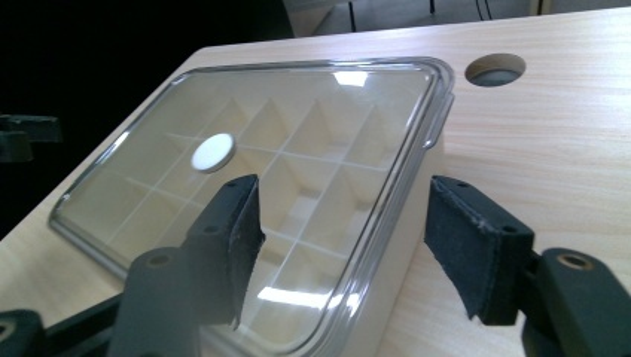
Q1. Does the camera see the spot at (451, 317) at a greater distance than the spot at (118, 207)?
A1. no

Q2. Roughly how far is the spot at (84, 301) from the spot at (212, 255) in the actual scene in inches?
A2. 13.1

Q3. What's the distance from my viewpoint to the spot at (484, 155) in inches?
A3. 9.6

